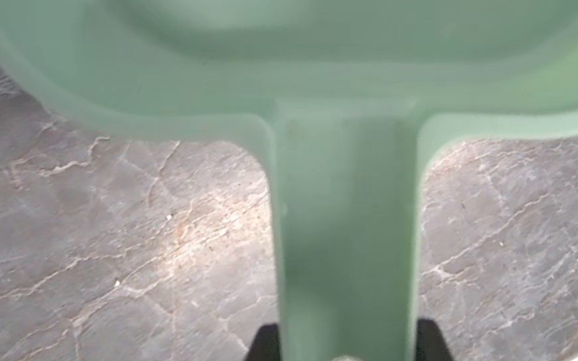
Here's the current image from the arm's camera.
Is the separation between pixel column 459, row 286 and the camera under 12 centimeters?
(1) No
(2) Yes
(1)
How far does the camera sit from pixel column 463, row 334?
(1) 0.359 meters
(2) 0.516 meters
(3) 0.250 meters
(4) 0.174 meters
(3)
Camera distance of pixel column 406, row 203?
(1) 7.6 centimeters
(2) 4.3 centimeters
(1)
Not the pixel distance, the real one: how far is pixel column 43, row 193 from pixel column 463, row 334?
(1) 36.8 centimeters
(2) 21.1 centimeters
(2)
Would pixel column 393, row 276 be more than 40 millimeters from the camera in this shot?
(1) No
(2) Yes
(2)
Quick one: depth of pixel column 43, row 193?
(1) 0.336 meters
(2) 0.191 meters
(2)
